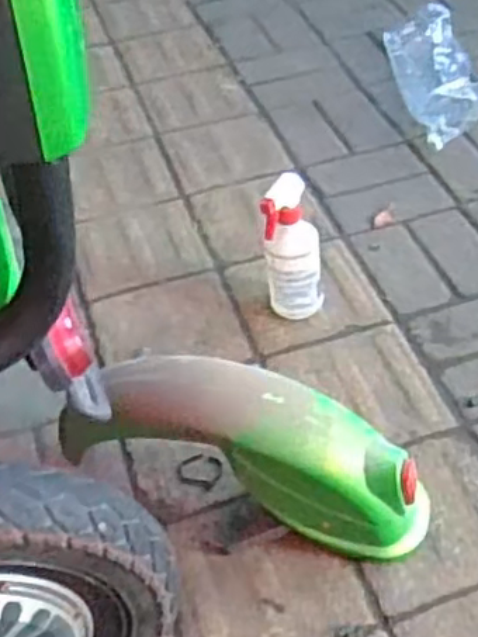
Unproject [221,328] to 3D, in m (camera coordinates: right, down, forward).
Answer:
(-0.024, 0.014, 1.182)

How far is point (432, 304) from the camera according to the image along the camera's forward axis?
1.179m

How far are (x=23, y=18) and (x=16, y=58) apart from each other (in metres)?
0.013

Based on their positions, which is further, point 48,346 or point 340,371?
point 340,371

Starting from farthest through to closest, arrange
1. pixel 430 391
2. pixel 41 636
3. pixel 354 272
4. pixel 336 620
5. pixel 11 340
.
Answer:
1. pixel 354 272
2. pixel 430 391
3. pixel 336 620
4. pixel 41 636
5. pixel 11 340

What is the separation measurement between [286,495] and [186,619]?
170mm

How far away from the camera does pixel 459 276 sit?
1212 millimetres

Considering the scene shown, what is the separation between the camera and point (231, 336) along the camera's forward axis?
3.827ft

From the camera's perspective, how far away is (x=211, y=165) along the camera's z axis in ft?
4.810

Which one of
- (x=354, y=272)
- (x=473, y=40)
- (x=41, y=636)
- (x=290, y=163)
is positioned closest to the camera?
(x=41, y=636)

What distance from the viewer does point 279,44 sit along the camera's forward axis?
1.741 metres

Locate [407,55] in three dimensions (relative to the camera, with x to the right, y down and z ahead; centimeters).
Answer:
(32.3, -50.4, 161.5)

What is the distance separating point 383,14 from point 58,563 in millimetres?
1508

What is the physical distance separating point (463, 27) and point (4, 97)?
1637 mm

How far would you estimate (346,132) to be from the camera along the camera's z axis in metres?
1.496

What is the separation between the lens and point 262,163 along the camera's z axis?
4.822 feet

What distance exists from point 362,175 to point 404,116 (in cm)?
17.1

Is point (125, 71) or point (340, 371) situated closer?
point (340, 371)

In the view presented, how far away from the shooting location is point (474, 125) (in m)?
1.447

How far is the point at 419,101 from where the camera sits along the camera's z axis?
1.504 meters

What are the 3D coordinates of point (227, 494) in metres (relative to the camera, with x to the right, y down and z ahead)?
(-0.013, 0.205, 0.980)

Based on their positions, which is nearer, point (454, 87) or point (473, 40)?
point (454, 87)

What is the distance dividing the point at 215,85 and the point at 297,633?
3.679ft
